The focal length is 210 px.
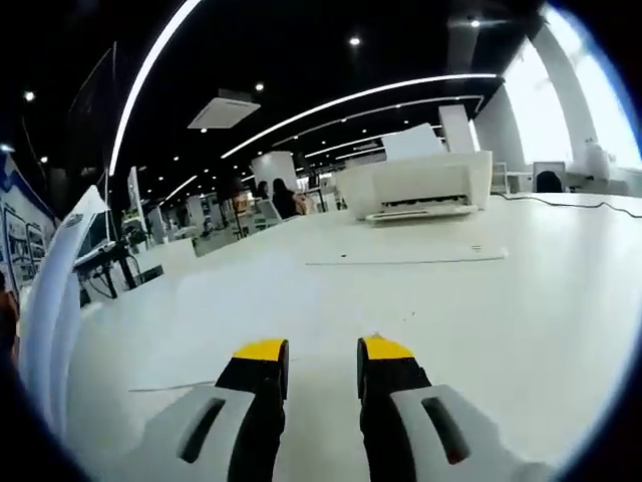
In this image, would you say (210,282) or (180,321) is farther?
(210,282)

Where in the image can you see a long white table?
(521,311)

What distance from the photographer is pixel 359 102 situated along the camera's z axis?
3912mm

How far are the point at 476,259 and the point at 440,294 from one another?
92mm

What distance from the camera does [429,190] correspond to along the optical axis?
0.492m

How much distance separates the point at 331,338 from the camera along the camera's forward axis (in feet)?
0.491

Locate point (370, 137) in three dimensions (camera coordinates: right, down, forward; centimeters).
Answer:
(127.5, -279.4, 490.3)

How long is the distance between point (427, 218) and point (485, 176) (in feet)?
0.618

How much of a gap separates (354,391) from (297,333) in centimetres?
7.7

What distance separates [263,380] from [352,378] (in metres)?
0.064

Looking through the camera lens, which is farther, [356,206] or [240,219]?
[240,219]

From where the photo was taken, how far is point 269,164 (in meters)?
5.108

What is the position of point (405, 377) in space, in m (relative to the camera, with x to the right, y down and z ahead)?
(0.033, 0.051, 0.066)

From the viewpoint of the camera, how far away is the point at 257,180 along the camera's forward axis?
5.151 metres

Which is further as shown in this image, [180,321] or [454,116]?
[454,116]

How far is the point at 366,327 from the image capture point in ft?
0.502

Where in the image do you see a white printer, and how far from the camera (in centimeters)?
(420, 185), 49.0 centimeters

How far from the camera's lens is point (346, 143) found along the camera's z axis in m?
5.032

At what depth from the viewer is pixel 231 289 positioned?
0.289m
